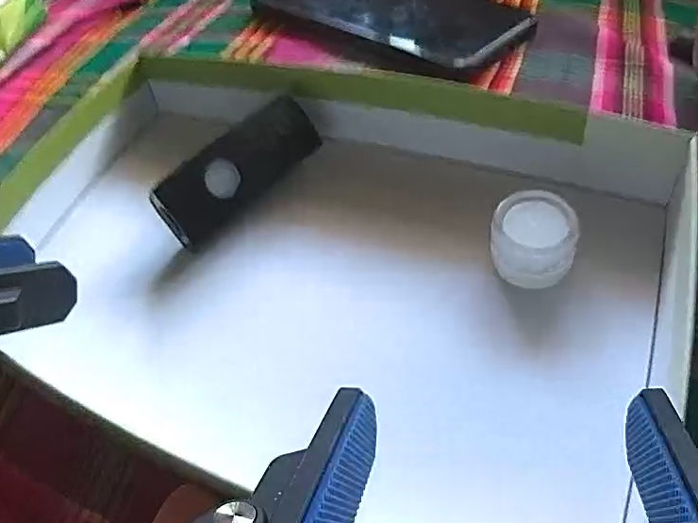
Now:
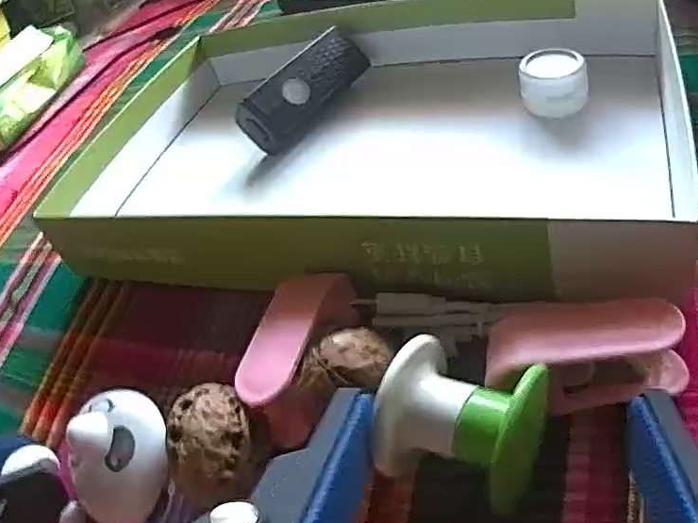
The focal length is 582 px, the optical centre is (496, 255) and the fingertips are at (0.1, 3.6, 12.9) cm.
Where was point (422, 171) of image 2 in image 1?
[350, 335]
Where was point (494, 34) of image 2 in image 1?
[480, 140]
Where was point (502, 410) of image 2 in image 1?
out of view
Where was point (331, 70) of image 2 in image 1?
[271, 153]
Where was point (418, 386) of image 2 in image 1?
out of view
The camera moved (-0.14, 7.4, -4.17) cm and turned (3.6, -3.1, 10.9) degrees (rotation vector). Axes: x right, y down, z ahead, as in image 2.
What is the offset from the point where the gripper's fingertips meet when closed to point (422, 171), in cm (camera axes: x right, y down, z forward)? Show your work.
In image 1: (350, 335)
Lens distortion: small
With the camera's turn undone = (350, 335) rotated by (-3.6, 3.1, -10.9) degrees = (402, 395)
Parallax in y = 395 - 171 = 224 px
Pixels from centre = 395 - 255 = 140 px
Depth = (focal length · move down - pixels from centre · move ahead) / parallax = (582 · 7.4 - 140 · (-4.17)) / 224 = (4306.8 - (-583.8)) / 224 = 4890.6 / 224 = 21.8 cm
Right of the camera = (x - centre x) · depth / focal length = (422 - 496) · 21.8 / 582 = -2.8 cm
Down from the camera = (y - centre y) · depth / focal length = (171 - 255) · 21.8 / 582 = -3.1 cm
From the fingertips = (right, down, depth) - fingertips = (-2.8, -3.1, 21.8) - (0.1, 3.6, 12.9) = (-2.9, -6.7, 8.9) cm
Would the fingertips close on that exact spot? no
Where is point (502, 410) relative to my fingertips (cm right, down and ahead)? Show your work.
In image 1: out of view, so can't triangulate
Estimated depth ≈ 11.4 cm
Right of the camera = (x - centre x) · depth / focal length = (502 - 496) · 11.4 / 582 = 0.1 cm
Down from the camera = (y - centre y) · depth / focal length = (410 - 255) · 11.4 / 582 = 3.0 cm
From the fingertips = (right, down, depth) - fingertips = (0.1, 3.0, 11.4) - (0.1, 3.6, 12.9) = (0.0, -0.6, -1.5) cm
Would the fingertips close on that exact spot? yes
